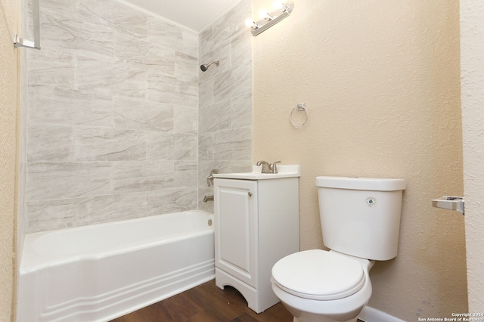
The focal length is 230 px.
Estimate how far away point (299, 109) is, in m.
1.66
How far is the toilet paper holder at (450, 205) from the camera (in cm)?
70.8
